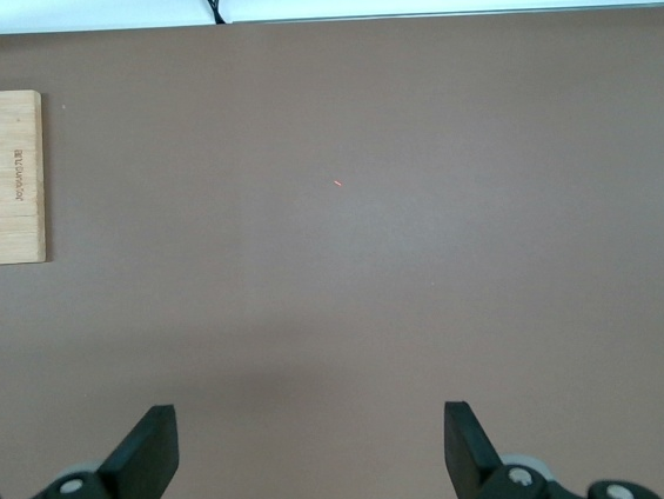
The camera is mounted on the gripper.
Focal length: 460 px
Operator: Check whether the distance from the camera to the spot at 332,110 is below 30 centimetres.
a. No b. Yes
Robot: a
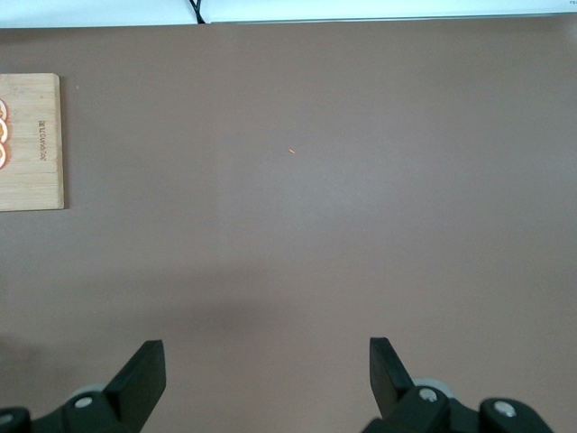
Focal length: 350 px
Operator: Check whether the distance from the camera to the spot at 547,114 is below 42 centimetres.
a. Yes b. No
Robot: b
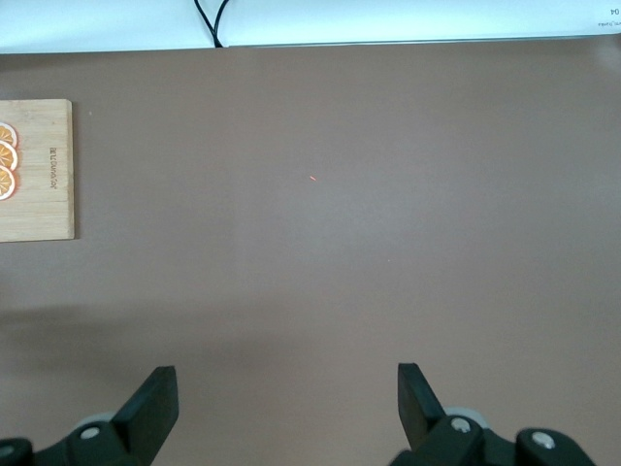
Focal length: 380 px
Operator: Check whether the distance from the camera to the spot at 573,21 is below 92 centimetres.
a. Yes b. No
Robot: a
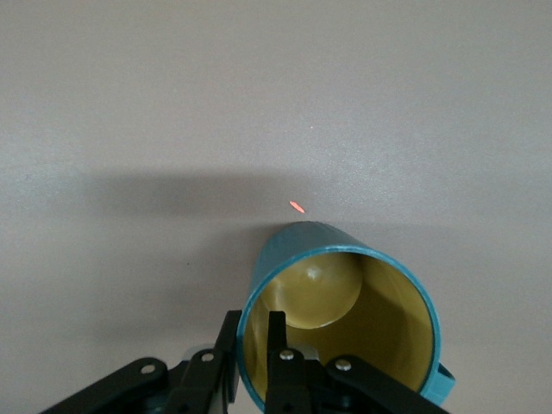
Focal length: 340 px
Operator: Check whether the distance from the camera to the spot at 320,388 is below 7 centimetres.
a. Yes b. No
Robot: b
